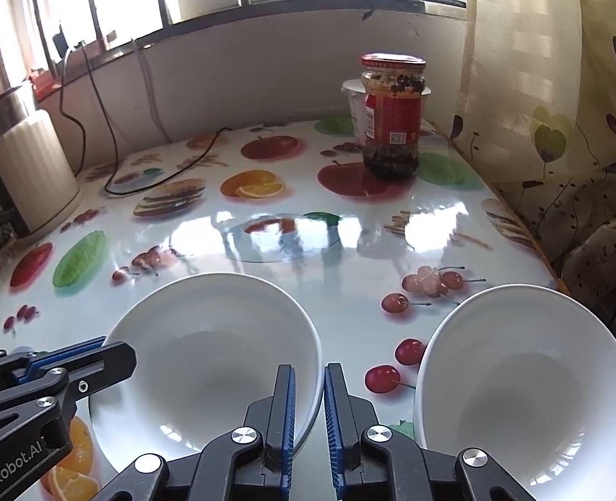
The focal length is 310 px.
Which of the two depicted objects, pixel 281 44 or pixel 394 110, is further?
pixel 281 44

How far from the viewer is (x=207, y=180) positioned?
1.239ft

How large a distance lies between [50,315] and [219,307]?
227 millimetres

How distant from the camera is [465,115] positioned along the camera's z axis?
41.0 cm

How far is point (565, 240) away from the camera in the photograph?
0.336 m

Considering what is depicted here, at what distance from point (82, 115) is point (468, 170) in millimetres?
690

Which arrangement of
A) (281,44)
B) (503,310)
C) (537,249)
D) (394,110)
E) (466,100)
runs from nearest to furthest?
1. (503,310)
2. (537,249)
3. (394,110)
4. (466,100)
5. (281,44)

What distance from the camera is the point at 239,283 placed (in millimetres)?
151

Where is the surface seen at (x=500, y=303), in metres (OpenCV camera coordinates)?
(0.085, 0.021, 0.117)

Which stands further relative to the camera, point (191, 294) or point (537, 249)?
point (537, 249)

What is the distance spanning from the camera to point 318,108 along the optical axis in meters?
0.512

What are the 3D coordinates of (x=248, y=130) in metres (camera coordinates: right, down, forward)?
(-0.100, -0.210, 0.504)

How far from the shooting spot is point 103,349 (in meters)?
0.115

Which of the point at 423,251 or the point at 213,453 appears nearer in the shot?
the point at 213,453

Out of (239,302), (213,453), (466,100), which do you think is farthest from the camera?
(466,100)

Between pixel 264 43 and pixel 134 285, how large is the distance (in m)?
0.430

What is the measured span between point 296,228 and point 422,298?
0.417 ft

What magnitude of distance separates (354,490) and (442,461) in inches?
0.95

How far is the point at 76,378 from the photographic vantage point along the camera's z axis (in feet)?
0.307

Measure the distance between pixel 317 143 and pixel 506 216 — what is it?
10.58 inches

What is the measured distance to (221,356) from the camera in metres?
0.149

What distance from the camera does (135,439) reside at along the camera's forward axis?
10.9 centimetres

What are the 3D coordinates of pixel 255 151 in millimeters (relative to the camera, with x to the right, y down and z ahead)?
(-74, -142, 427)
